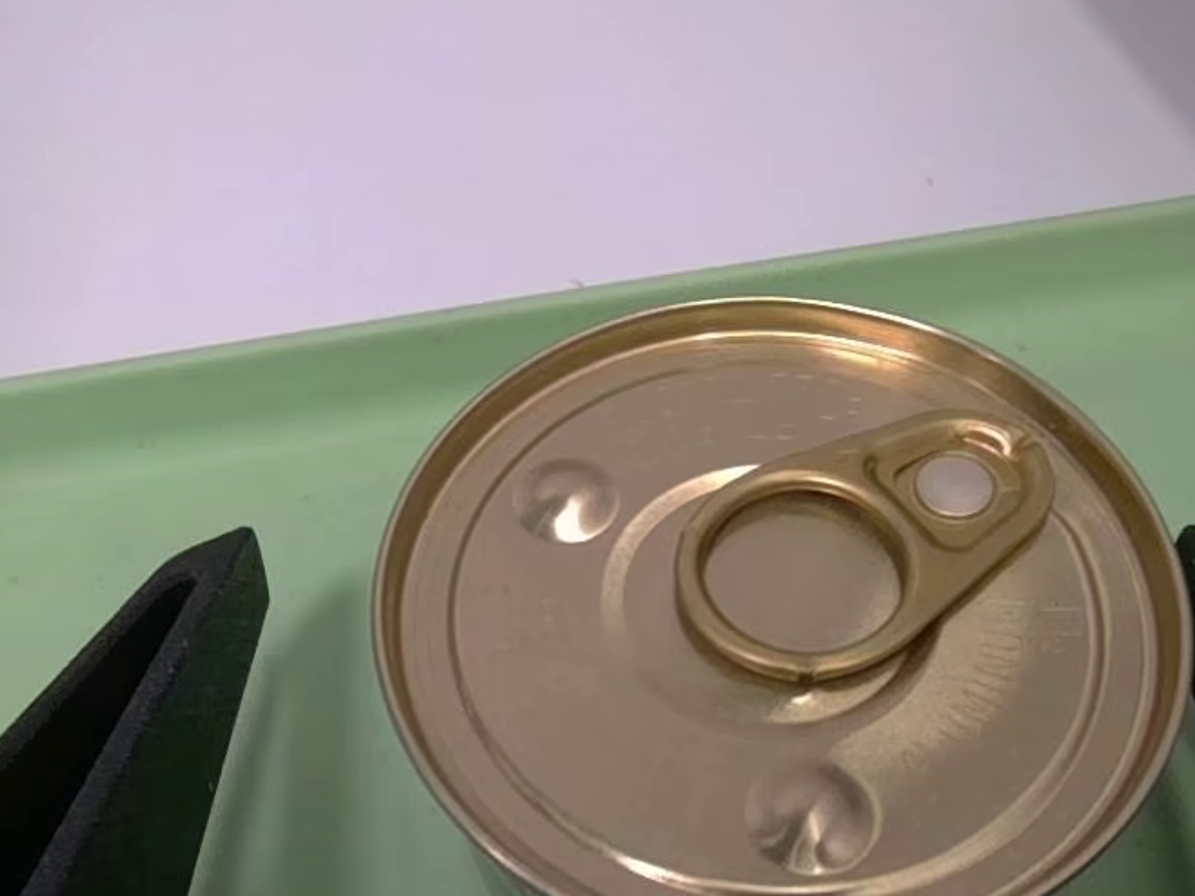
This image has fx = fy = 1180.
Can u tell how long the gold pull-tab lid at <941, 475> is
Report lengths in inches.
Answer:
1.4in
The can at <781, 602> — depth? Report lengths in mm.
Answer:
100mm
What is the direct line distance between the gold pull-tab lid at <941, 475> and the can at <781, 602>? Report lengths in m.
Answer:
0.020m
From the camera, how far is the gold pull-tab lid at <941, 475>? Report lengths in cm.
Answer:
10.6cm
